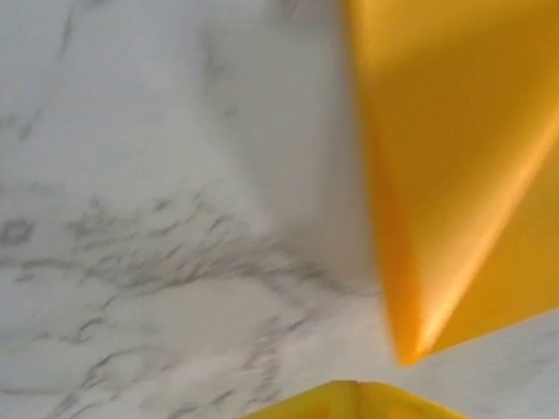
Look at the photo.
Input: How far from the camera would you say the paper at pixel <516, 134> is, in millimeters?
Output: The picture puts the paper at pixel <516, 134> at a depth of 110mm.
Input: For this image, determine the depth of the spot at <525, 266>. In millimeters, please.
Output: The scene depth at the spot at <525, 266> is 119mm.
Input: What's the as-the-crow-flies distance from the spot at <493, 87> to the paper at pixel <516, 134>, in millimeters?
Output: The spot at <493, 87> and the paper at pixel <516, 134> are 11mm apart.
Input: What's the z-distance of the spot at <413, 28> from the camera, in millimeters?
Output: The picture puts the spot at <413, 28> at a depth of 102mm.
Input: The spot at <24, 220> — depth, in millimeters?
Output: The distance between the lens and the spot at <24, 220> is 97mm.
